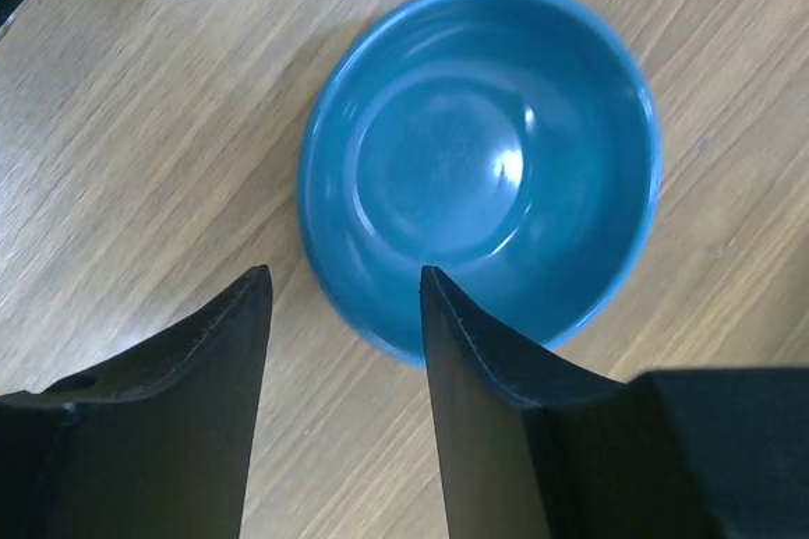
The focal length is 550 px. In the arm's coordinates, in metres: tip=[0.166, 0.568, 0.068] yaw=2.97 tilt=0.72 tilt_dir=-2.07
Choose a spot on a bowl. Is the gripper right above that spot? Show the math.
Bowl: at (481, 140)
Going straight down, the gripper lands at: (336, 268)
Gap right in the picture ≈ 0.062 m
Gap up in the picture ≈ 0.033 m
Picture right, in the arm's axes = (cos(yaw), sin(yaw)) = (cos(2.97), sin(2.97)) = (-0.985, 0.171)
Picture up, in the arm's axes = (-sin(yaw), cos(yaw)) = (-0.171, -0.985)
Move = gap right × picture right + gap up × picture up = 0.062 × (-0.985, 0.171) + 0.033 × (-0.171, -0.985) = (-0.067, -0.022) m
New position = tip + move = (0.166, 0.568) + (-0.067, -0.022) = (0.099, 0.546) m
Distance to move = √((-0.067)² + (-0.022)²) = 0.071 m
Lined up (within 0.02 m)? 0.071 ≥ 0.02, so no
